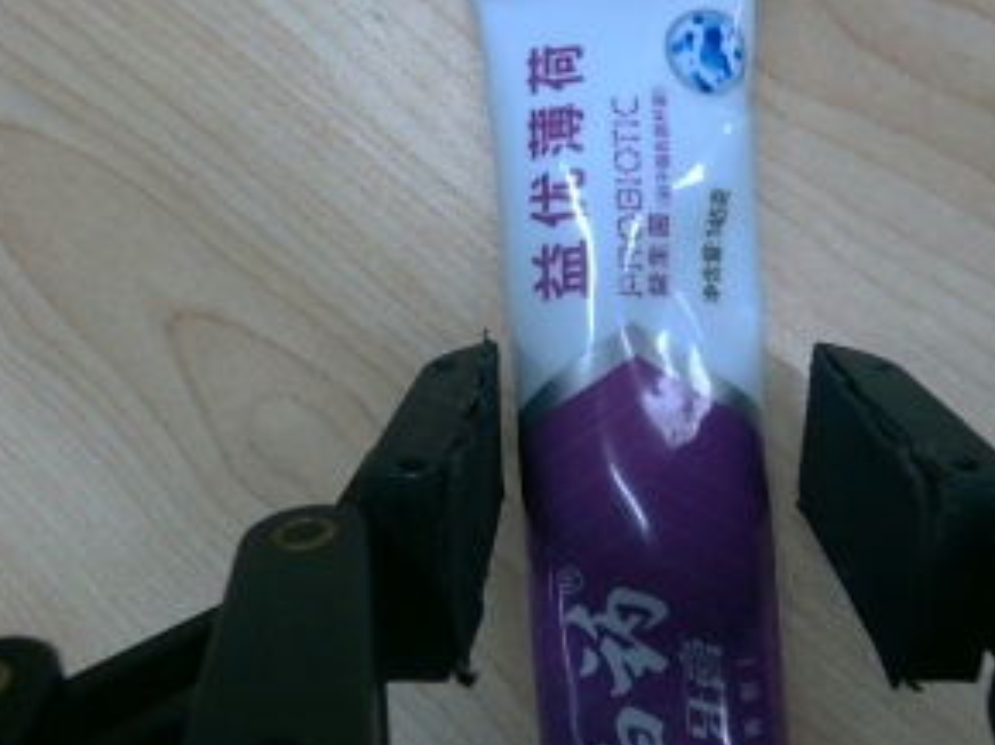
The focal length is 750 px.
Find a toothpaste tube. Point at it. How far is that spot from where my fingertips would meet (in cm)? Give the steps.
Where the fingertips would meet: at (650, 410), depth ≈ 11.2 cm
Toothpaste tube: at (622, 29), depth ≈ 10.7 cm
Ahead = object depth − fingertip depth = 10.7 − 11.2 = -0.5 cm
Right of the fingertips ≈ -0.4 cm
Down from the fingertips ≈ -5.5 cm
Straight-line distance = √(ahead² + right² + down²) = √((-0.5)² + (-0.4)² + (-5.5)²) = 5.5 cm
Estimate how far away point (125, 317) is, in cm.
12.2
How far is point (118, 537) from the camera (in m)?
0.120
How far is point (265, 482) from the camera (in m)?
0.120
